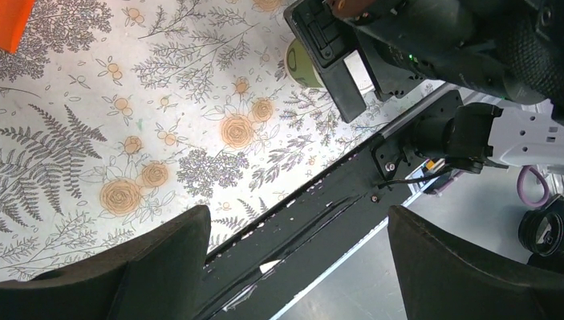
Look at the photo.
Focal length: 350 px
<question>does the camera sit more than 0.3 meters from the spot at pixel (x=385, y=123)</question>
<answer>Yes.</answer>
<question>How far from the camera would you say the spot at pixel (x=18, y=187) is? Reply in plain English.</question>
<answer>Close to 0.348 meters.</answer>
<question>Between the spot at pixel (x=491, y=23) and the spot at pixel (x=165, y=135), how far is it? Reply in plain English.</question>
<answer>roughly 0.342 meters</answer>
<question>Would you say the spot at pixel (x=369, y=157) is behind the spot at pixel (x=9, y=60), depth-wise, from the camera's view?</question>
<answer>Yes.</answer>
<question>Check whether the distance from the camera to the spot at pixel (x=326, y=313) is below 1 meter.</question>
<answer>Yes.</answer>
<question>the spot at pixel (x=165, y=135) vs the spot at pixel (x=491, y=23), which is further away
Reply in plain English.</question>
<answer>The spot at pixel (x=165, y=135) is more distant.</answer>
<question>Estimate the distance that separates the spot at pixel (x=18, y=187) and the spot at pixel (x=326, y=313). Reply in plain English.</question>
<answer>My estimate is 0.409 meters.</answer>
